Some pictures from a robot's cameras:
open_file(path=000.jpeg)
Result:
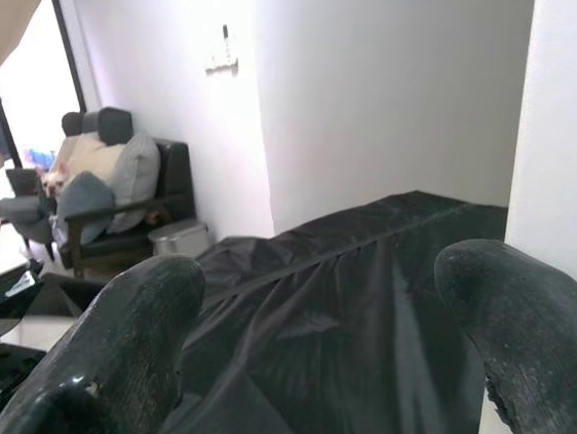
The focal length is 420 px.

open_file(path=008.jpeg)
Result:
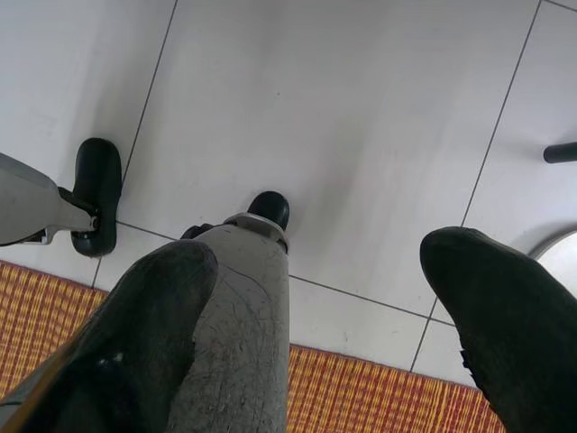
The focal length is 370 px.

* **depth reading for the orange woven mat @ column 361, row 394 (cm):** 59.6
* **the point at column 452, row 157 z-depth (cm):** 58.1
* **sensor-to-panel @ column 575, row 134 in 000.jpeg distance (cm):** 8.7
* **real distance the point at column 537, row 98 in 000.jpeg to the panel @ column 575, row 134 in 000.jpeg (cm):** 1.1
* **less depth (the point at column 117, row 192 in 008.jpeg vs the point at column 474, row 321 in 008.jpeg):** point at column 474, row 321 in 008.jpeg
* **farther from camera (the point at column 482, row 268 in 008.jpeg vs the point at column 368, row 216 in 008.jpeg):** point at column 368, row 216 in 008.jpeg
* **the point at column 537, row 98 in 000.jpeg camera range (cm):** 9.0
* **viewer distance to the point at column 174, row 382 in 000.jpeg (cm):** 8.0
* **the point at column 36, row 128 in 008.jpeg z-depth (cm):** 56.7
